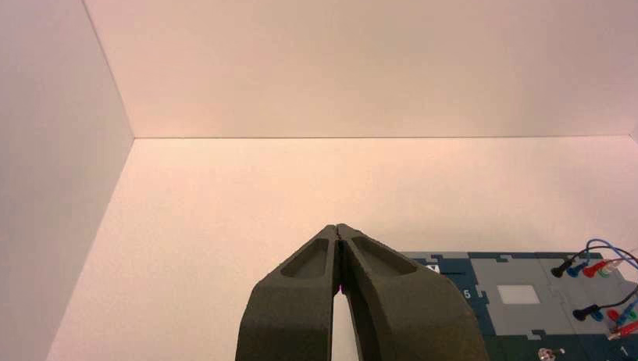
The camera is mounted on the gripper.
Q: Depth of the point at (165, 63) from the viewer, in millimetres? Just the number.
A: 568
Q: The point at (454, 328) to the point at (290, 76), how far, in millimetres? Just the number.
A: 584
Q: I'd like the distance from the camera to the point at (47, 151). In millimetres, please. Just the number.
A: 425
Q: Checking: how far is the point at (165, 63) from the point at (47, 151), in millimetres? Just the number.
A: 232
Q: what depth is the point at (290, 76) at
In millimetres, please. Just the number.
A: 606
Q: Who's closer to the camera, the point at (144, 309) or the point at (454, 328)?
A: point at (454, 328)
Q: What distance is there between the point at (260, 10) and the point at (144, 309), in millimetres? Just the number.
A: 470
